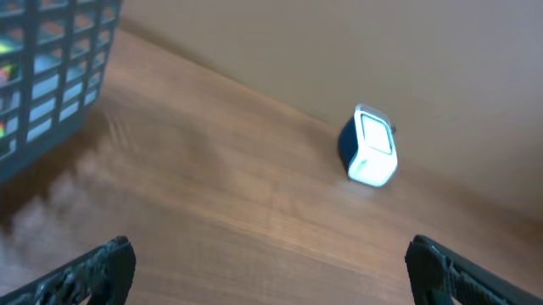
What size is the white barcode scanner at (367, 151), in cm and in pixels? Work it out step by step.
True size ≈ 16.4 cm
Edge pixels: (360, 104), (372, 185)
Size in pixels = sqrt((372 - 360)^2 + (185 - 104)^2) = 82 px
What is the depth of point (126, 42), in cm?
51.9
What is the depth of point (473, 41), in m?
0.53
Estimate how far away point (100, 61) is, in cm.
26.7
